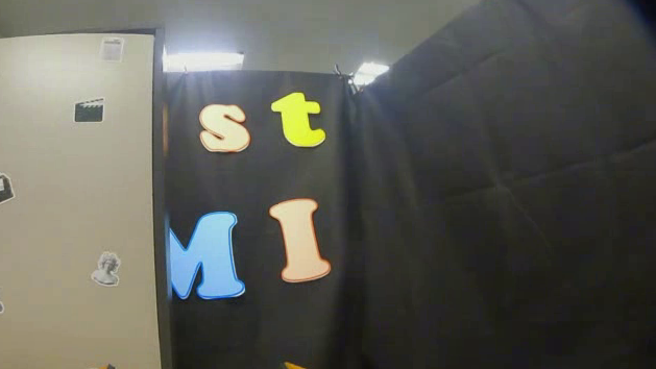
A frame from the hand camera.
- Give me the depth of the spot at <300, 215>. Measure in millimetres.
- It's about 1115 millimetres away.
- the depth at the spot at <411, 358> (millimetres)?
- Roughly 876 millimetres from the viewpoint.
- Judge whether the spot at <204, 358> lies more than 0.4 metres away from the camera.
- yes
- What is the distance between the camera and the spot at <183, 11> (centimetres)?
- About 212.0 centimetres.
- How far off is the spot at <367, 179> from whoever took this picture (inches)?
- 48.6 inches from the camera.
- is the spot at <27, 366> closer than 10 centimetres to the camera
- no
